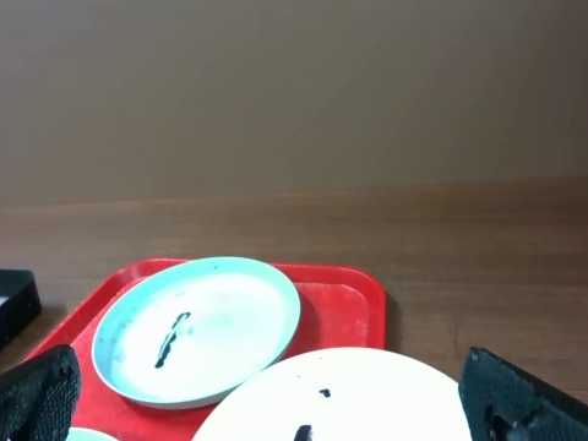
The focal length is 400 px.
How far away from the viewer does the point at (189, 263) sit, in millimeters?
~435 millimetres.
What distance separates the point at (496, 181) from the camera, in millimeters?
~594 millimetres.
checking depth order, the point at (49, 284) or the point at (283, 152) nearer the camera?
The point at (49, 284).
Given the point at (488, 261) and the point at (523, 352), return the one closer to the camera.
The point at (523, 352).
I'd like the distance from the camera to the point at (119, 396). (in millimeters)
~309 millimetres.
